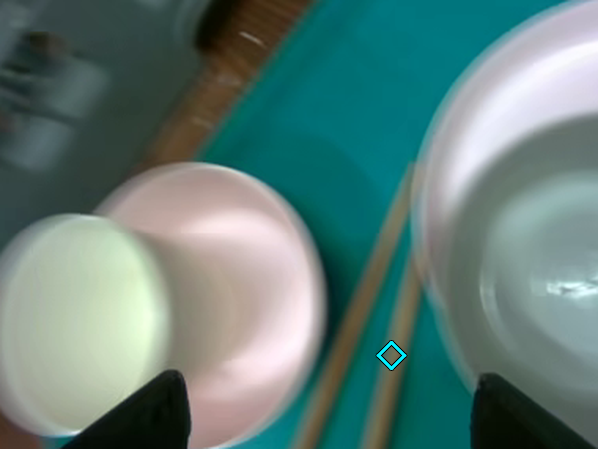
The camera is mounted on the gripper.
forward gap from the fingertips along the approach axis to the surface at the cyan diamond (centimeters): 11.3
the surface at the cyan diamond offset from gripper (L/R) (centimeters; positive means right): 2.8
